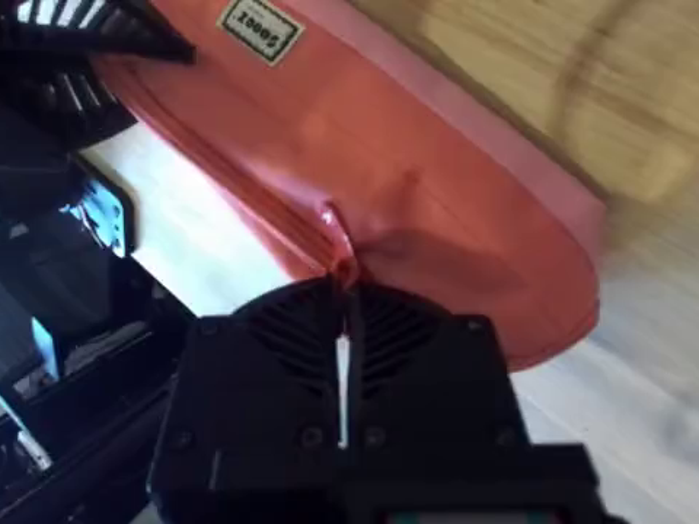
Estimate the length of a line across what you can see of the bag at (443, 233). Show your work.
Physical size ≈ 19.4 cm
Edges: (196, 47), (581, 337)
Size in the image = sqrt((581 - 196)^2 + (337 - 47)^2) = 482 px
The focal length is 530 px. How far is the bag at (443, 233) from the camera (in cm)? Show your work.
Distance from the camera = focal length * physical size / size in the image = 530 * 19.4 / 482 = 21.3 cm
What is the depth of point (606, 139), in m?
0.200
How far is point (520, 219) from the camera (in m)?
0.193
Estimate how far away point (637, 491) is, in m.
0.257
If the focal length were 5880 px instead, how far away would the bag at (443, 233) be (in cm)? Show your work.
Distance from the camera = focal length * physical size / size in the image = 5880 * 19.4 / 482 = 236.7 cm
